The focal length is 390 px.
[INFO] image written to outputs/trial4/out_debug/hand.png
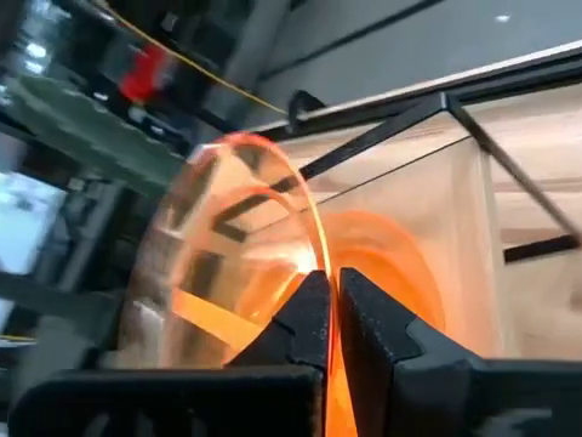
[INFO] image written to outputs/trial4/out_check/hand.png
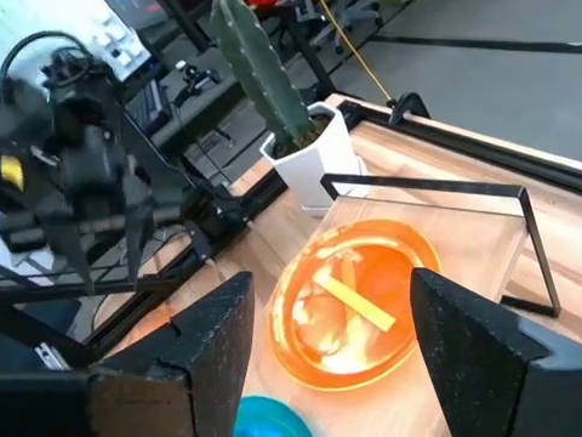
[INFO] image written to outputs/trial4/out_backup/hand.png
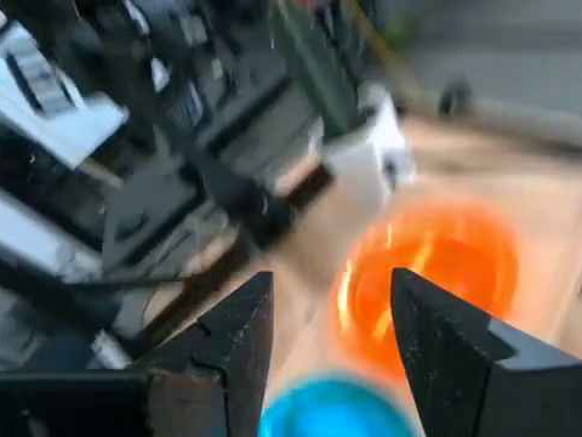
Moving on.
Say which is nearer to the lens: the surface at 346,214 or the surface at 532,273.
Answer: the surface at 532,273
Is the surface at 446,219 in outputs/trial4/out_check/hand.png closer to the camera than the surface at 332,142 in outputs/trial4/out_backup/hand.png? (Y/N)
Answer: Y
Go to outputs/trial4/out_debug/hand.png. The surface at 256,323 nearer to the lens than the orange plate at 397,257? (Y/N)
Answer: Y
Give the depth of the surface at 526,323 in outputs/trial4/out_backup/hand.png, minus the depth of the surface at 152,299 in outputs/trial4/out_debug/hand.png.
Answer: 1.8 inches
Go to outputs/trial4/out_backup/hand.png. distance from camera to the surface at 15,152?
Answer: roughly 122.1 inches
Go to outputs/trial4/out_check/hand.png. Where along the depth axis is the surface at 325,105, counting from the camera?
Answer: roughly 24.6 inches
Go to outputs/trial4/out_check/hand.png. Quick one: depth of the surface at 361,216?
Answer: roughly 15.6 inches
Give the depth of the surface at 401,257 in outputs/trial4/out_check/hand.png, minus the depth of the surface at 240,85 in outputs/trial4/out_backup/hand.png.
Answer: -30.6 inches
